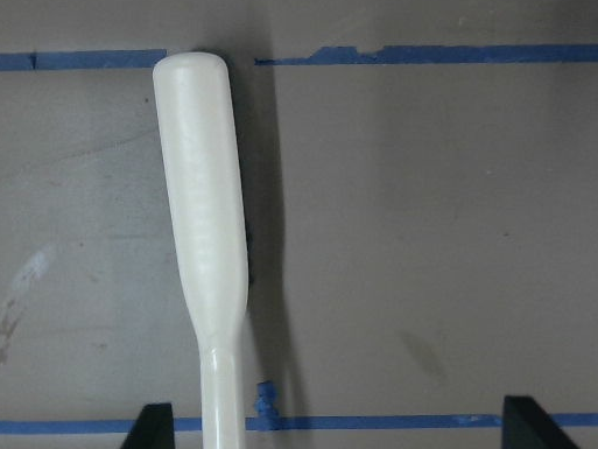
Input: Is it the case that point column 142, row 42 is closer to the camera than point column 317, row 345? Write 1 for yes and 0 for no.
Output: 1
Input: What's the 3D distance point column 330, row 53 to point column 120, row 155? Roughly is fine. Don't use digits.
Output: one hundred forty-four millimetres
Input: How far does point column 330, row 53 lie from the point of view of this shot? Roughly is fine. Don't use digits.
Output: three hundred twenty-two millimetres
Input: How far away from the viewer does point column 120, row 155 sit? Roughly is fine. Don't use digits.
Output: three hundred thirty-seven millimetres
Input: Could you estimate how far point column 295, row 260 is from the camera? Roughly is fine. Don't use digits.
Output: three hundred fifty-seven millimetres
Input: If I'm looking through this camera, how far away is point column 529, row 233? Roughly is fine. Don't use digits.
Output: three hundred fifty-one millimetres
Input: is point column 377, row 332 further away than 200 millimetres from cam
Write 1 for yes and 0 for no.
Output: 1
